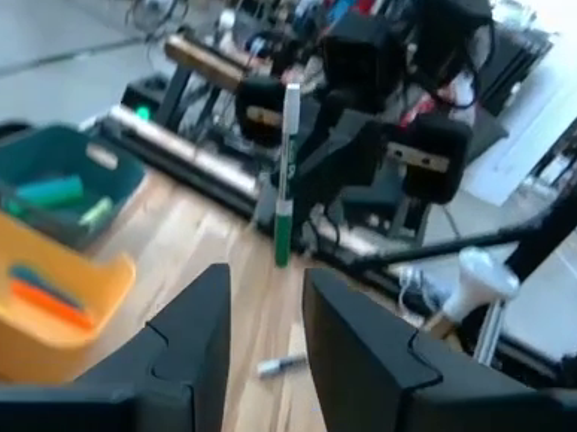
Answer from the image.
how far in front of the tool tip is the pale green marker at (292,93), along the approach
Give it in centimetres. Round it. 21
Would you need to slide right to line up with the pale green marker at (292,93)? Yep.
